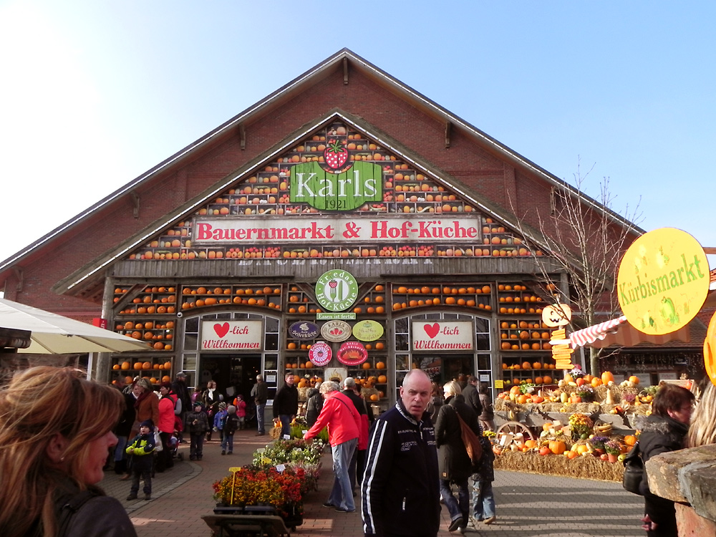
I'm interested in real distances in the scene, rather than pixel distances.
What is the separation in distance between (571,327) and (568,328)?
1230 mm

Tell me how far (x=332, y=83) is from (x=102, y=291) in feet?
47.9

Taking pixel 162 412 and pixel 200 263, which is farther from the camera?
pixel 200 263

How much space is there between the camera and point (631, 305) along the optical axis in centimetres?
404

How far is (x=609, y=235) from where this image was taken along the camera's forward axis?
2273 cm

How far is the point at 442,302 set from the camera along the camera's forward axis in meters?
16.7

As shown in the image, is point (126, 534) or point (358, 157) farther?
point (358, 157)

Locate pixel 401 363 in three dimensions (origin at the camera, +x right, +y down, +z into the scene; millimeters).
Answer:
(1310, 2869, 16531)

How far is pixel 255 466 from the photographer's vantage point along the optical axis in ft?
22.9

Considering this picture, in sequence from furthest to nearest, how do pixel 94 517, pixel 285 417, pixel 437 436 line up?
pixel 285 417 > pixel 437 436 > pixel 94 517

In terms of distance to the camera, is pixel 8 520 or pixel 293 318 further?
pixel 293 318

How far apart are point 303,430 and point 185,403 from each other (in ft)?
9.93

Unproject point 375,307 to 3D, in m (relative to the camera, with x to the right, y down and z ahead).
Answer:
(0.54, 1.20, 16.77)

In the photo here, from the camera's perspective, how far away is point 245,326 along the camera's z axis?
1684 cm

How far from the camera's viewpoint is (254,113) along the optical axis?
2469 cm

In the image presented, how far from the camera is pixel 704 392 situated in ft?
10.8

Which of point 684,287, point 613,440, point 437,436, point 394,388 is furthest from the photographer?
point 394,388

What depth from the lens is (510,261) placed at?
54.9ft

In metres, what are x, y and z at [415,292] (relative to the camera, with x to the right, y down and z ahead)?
(1.77, 0.74, 16.78)

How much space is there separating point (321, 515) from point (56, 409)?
6.23 metres

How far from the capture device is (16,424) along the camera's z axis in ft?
5.35

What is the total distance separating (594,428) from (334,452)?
5.75 meters

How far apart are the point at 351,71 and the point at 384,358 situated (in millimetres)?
15833
